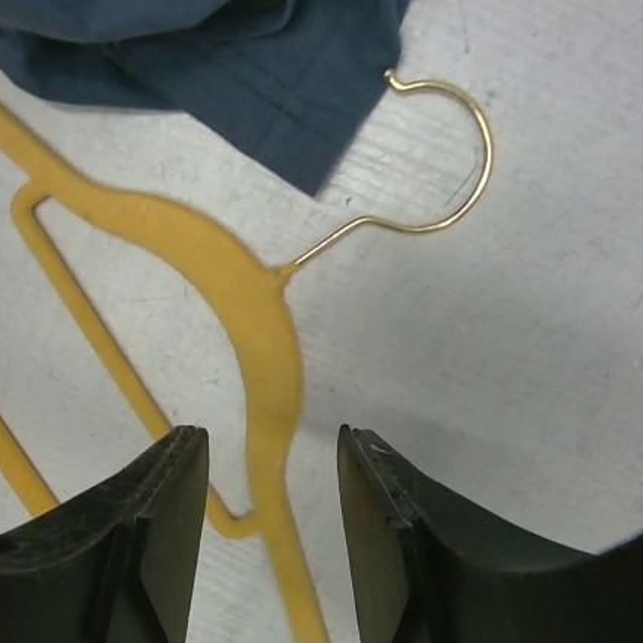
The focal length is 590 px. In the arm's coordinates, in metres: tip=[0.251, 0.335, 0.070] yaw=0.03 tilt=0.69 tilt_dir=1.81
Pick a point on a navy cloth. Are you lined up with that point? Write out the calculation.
Navy cloth: pixel (279, 73)
Where the gripper would land if lowered straight down: (295, 372)
Offset right in the picture: about -0.005 m
Offset up in the picture: about 0.098 m
Picture right, in the arm's axes = (cos(yaw), sin(yaw)) = (cos(0.03), sin(0.03)) = (1.000, 0.030)
Picture up, in the arm's axes = (-sin(yaw), cos(yaw)) = (-0.030, 1.000)
Move = offset right * picture right + offset up * picture up = -0.005 * (1.000, 0.030) + 0.098 * (-0.030, 1.000) = (-0.008, 0.098) m
Goal = tip + move = (0.251, 0.335) + (-0.008, 0.098) = (0.243, 0.433) m
Distance to move = sqrt((-0.008)^2 + 0.098^2) = 0.098 m
Lined up (within 0.02 m)? 0.098 >= 0.02, so no
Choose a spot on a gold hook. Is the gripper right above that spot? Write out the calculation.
Gold hook: pixel (442, 87)
Where the gripper would land if lowered straight down: (295, 372)
Offset right in the picture: about 0.045 m
Offset up in the picture: about 0.095 m
Picture right, in the arm's axes = (cos(yaw), sin(yaw)) = (cos(0.03), sin(0.03)) = (1.000, 0.030)
Picture up, in the arm's axes = (-sin(yaw), cos(yaw)) = (-0.030, 1.000)
Move = offset right * picture right + offset up * picture up = 0.045 * (1.000, 0.030) + 0.095 * (-0.030, 1.000) = (0.042, 0.096) m
Goal = tip + move = (0.251, 0.335) + (0.042, 0.096) = (0.293, 0.431) m
Distance to move = sqrt(0.042^2 + 0.096^2) = 0.105 m
Lined up (within 0.02 m)? 0.105 >= 0.02, so no
